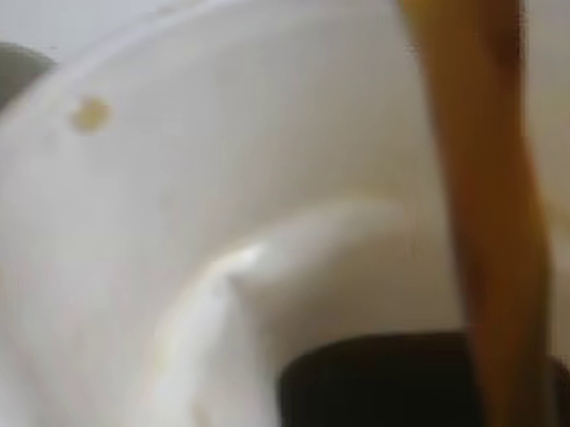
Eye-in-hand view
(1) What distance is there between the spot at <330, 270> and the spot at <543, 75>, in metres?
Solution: around 0.030 metres
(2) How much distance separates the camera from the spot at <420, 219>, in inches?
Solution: around 4.0 inches
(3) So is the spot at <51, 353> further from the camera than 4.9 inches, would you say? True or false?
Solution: false
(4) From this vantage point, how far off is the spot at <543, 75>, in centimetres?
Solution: around 9.2 centimetres
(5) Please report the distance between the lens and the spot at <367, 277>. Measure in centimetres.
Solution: around 10.2 centimetres
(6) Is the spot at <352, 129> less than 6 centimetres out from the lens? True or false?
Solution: false
